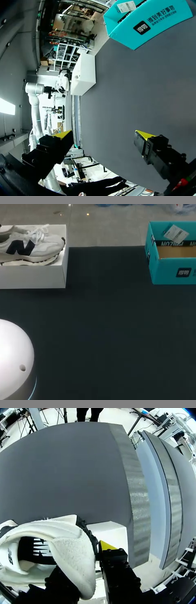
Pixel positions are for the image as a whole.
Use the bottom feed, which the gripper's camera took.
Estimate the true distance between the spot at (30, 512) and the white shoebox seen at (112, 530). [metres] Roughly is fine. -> roughly 0.36 metres
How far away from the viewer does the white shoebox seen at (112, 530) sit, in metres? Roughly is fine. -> roughly 0.22 metres
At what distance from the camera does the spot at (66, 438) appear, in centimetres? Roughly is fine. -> roughly 35 centimetres
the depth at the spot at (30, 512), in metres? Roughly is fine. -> roughly 0.30 metres
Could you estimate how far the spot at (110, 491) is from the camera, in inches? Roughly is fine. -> roughly 15 inches
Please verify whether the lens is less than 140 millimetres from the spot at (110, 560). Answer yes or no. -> yes
